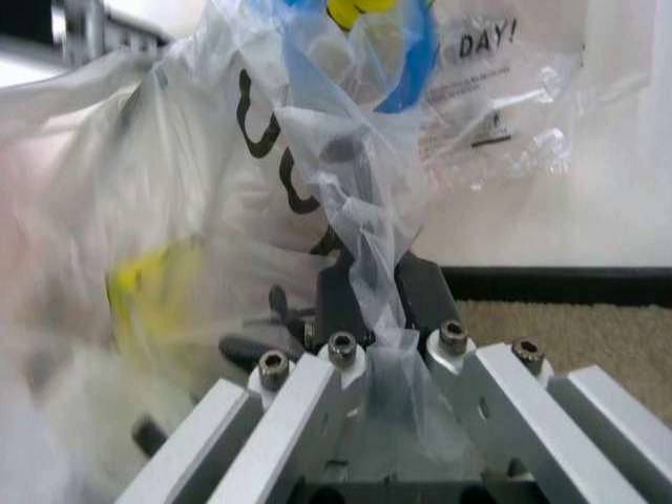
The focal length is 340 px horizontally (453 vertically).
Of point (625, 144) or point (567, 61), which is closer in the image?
point (567, 61)

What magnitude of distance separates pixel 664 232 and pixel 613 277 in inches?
2.50

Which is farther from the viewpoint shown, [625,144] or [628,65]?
[625,144]

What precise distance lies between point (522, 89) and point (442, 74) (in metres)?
0.075

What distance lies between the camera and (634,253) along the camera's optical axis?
409mm

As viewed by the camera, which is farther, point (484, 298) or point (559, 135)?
point (484, 298)

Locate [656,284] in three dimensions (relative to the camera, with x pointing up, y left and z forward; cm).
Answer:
(-2.9, -40.1, 41.7)

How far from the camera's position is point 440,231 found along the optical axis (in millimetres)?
471

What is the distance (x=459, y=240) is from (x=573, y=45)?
21.9 centimetres

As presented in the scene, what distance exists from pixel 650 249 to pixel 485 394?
18.51 inches

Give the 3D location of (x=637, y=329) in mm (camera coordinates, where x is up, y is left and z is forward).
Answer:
(-72, -385, 425)

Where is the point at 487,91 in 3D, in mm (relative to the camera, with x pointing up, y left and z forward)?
(116, -149, 325)

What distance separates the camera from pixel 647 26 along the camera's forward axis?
27.7cm

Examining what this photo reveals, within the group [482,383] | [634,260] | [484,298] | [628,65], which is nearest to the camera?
[482,383]

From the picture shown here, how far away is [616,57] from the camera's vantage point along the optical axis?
0.292 metres

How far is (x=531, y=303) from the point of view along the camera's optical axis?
0.486m

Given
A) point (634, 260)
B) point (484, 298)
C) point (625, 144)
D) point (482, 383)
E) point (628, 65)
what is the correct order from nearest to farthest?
1. point (482, 383)
2. point (628, 65)
3. point (625, 144)
4. point (634, 260)
5. point (484, 298)

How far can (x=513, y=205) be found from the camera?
0.418 m

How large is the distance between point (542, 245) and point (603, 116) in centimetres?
14.5

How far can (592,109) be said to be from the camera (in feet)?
1.045

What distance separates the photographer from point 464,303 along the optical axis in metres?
0.520

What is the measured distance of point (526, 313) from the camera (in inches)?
18.95

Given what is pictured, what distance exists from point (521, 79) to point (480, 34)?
0.167ft
